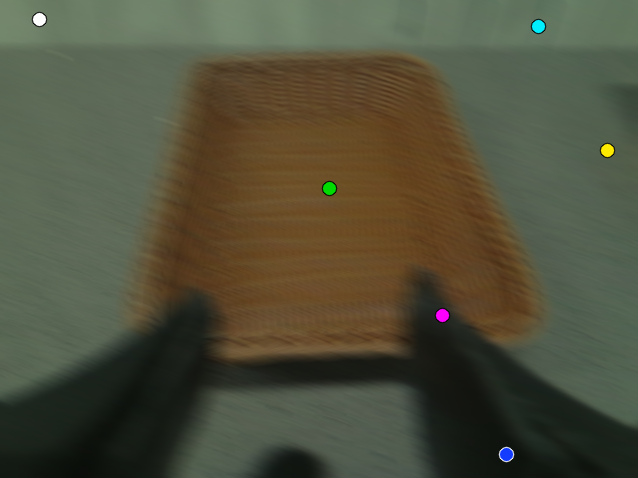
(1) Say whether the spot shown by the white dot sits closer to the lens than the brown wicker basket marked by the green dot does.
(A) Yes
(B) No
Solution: (B)
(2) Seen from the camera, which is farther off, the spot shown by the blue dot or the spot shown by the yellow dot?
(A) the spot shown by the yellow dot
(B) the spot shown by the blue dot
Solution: (A)
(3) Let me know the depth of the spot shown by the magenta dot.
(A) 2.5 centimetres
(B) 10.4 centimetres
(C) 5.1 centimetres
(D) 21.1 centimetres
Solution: (B)
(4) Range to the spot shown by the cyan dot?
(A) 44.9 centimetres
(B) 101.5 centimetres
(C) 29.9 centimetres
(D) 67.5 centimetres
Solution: (D)
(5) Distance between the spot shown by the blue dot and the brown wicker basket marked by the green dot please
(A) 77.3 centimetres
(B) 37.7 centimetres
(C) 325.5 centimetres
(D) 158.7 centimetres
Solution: (B)
